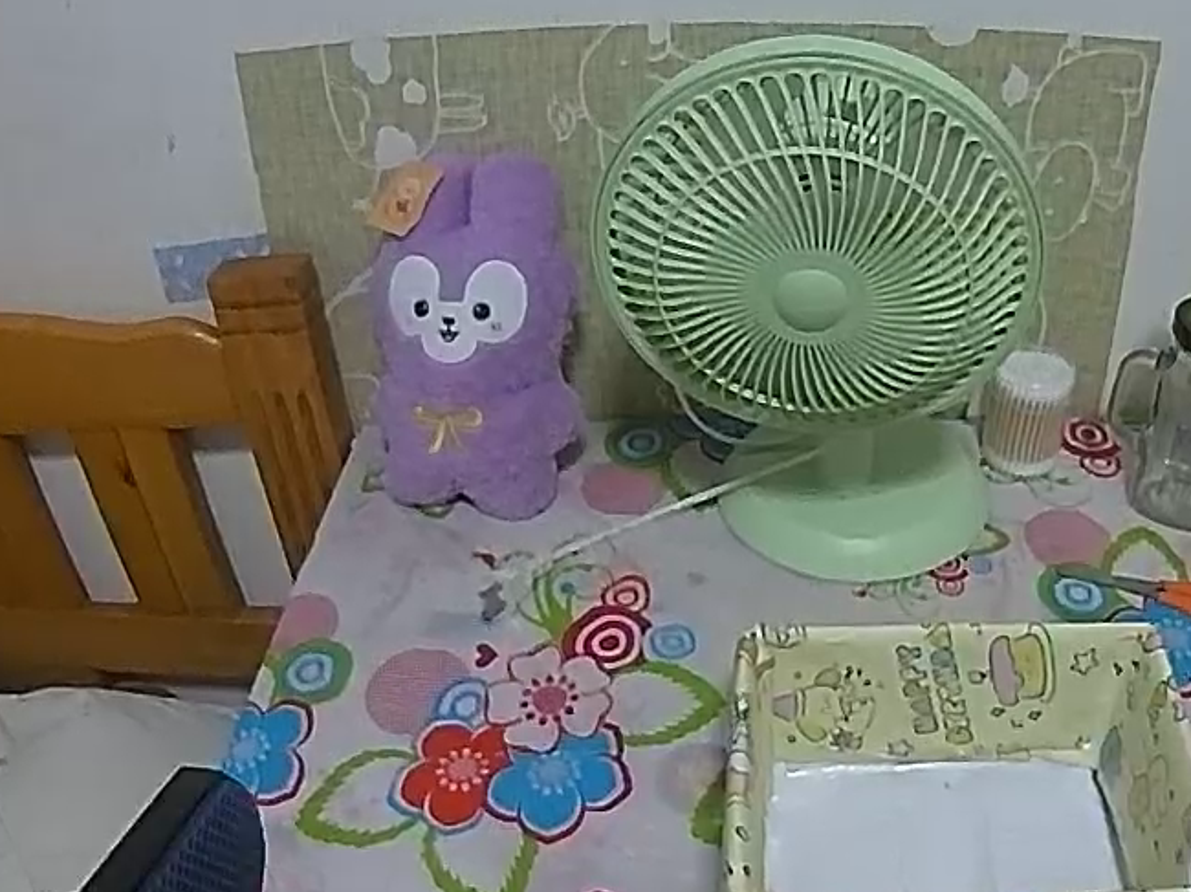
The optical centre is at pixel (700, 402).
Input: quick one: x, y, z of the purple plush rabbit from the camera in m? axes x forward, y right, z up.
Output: (0.666, -0.146, 0.101)
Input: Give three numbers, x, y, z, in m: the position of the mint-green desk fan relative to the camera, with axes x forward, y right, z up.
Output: (0.482, 0.040, 0.106)
